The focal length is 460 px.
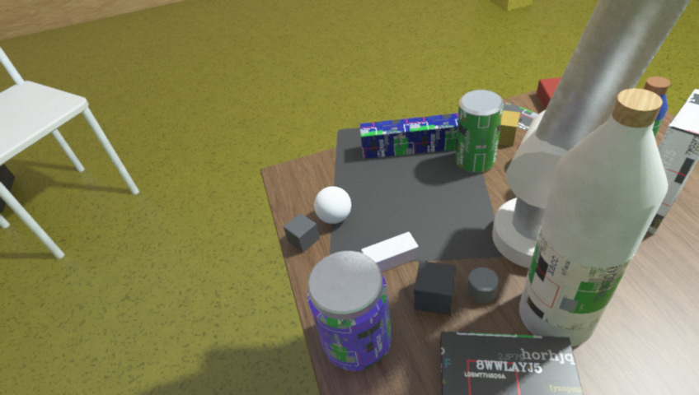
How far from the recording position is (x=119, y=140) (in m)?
2.278

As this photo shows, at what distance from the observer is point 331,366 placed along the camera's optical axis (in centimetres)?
55.2

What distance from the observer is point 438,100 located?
2.209m

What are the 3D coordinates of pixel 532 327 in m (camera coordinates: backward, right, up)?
(-0.546, 0.219, -0.156)

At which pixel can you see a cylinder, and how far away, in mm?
[482,285], 575 mm

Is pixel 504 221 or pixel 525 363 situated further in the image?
pixel 504 221

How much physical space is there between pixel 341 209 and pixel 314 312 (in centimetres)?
22.7

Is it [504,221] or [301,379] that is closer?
[504,221]

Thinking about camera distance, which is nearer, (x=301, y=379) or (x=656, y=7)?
(x=656, y=7)

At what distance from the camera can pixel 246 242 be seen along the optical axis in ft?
5.581

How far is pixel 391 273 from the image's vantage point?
638mm

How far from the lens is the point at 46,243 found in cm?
168.6

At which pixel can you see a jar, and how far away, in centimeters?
(350,309), 45.6 centimeters

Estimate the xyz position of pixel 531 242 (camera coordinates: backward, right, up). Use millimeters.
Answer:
(-605, 240, -59)

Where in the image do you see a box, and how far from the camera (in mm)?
(409,136), 785 mm

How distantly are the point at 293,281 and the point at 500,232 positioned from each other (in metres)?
0.295

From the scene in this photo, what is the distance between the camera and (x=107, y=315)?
1.538 meters

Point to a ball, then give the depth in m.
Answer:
[332, 205], 0.677 m

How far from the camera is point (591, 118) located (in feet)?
1.505

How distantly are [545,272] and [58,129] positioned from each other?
263.8 centimetres

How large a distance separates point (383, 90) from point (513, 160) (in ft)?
6.139
